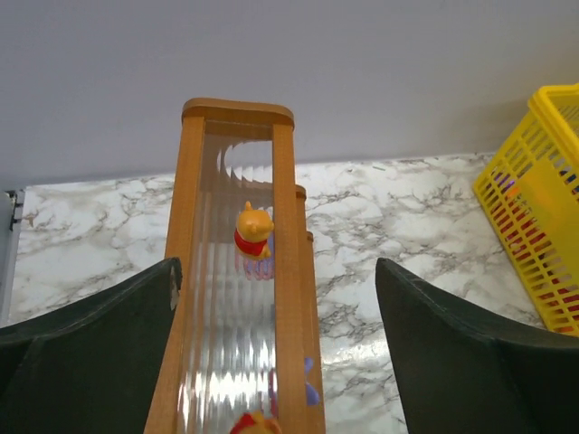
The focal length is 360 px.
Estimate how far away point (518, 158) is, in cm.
61.3
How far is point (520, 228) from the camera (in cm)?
63.8
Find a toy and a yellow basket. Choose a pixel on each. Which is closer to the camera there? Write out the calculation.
Toy: pixel (254, 228), depth ≈ 24.9 cm
Yellow basket: pixel (527, 189), depth ≈ 60.5 cm
Compare the depths: 24.9 < 60.5
Closer to the camera: toy
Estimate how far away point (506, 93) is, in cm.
64.0
